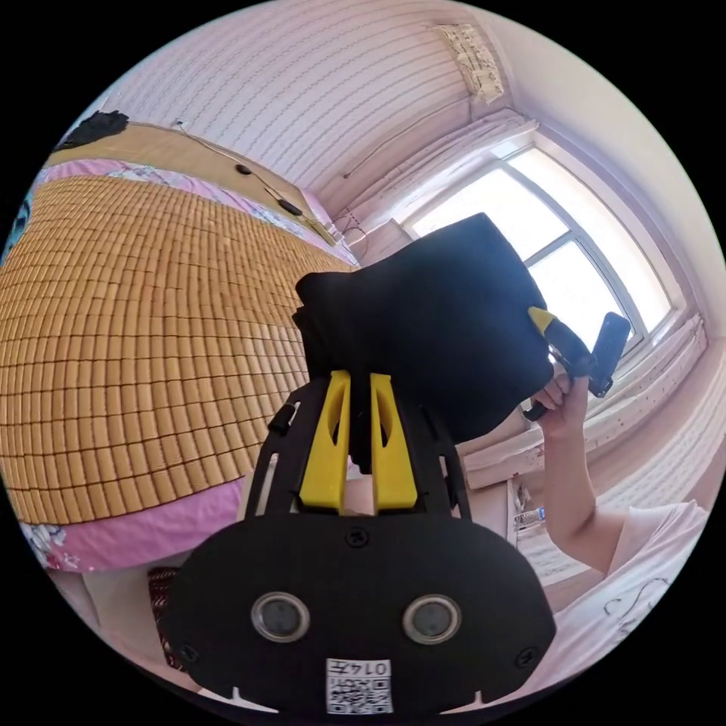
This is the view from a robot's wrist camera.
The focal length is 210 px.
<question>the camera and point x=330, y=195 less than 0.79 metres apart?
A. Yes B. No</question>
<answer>B.</answer>
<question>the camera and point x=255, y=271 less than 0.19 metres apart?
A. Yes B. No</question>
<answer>B.</answer>
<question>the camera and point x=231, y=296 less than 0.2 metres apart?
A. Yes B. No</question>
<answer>B.</answer>
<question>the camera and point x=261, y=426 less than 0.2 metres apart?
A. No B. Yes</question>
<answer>A.</answer>
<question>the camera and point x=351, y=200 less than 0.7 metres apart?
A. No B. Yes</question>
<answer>A.</answer>
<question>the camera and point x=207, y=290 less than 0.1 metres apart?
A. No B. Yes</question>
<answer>A.</answer>
